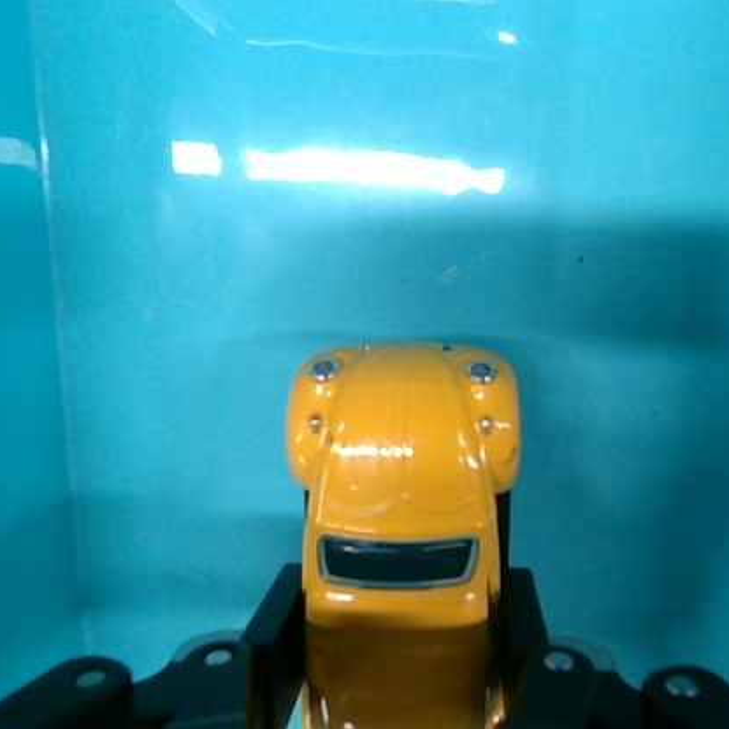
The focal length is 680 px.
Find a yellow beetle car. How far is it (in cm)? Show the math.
Pixel: (401, 429)
Edge pixels: (303, 563), (501, 563)
Apparent size = 501 - 303 = 198 px
Actual size ~ 3.8 cm
Distance from the camera = focal length * actual size / apparent size = 680 * 3.8 / 198 = 13.1 cm
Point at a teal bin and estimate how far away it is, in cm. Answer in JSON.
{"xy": [691, 178], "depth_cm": 16.6}
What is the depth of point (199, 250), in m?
0.173
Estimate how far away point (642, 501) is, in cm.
18.4
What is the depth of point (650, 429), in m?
0.180
